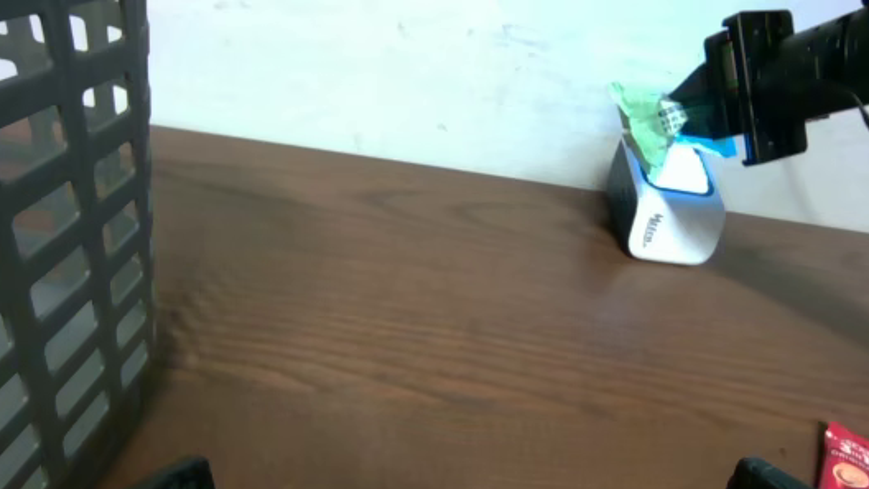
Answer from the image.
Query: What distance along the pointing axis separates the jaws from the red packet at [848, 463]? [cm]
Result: 18.1
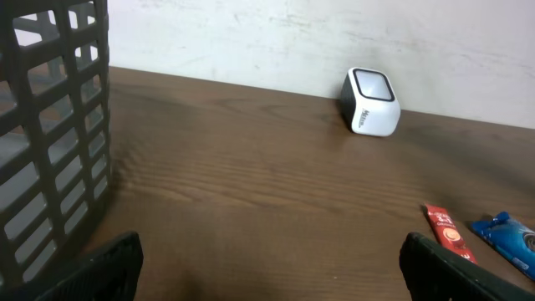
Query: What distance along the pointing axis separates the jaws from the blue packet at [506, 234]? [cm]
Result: 16.9
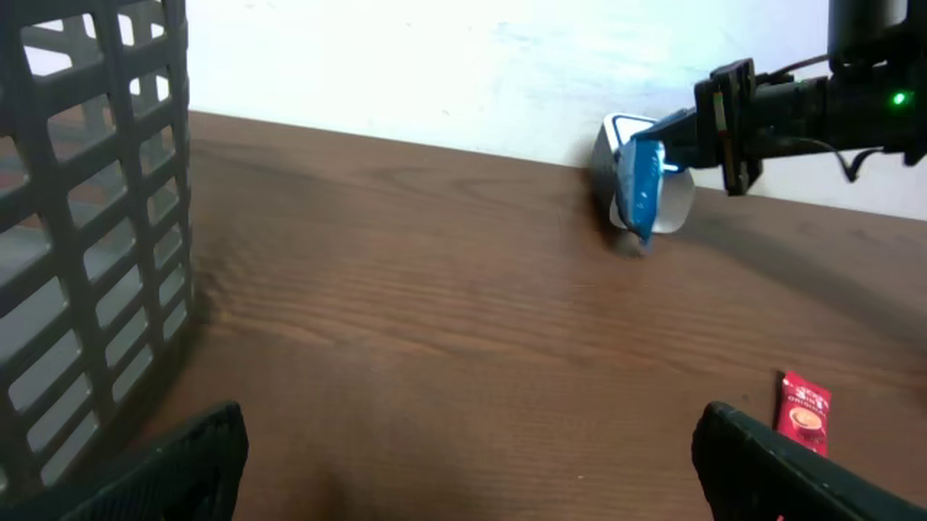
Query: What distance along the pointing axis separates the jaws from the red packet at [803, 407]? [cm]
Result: 18.1
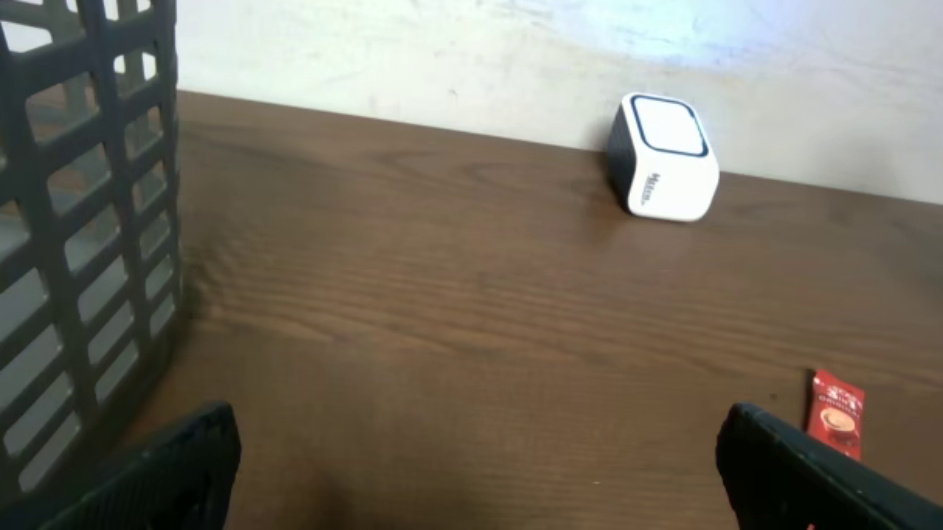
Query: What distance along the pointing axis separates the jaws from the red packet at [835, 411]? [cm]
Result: 17.8
